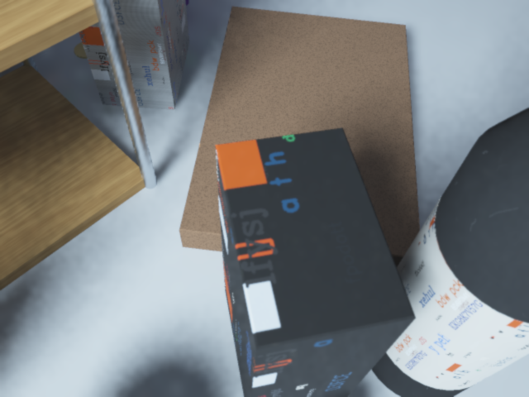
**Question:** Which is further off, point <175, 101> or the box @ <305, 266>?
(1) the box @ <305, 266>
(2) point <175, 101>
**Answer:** (2)

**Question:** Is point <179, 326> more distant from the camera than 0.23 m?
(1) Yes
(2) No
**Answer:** (1)

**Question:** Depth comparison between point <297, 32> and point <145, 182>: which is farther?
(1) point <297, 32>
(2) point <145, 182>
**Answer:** (1)

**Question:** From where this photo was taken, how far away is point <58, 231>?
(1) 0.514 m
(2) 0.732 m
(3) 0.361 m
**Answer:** (3)

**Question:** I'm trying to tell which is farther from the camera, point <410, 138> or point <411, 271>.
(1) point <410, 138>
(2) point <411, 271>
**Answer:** (1)

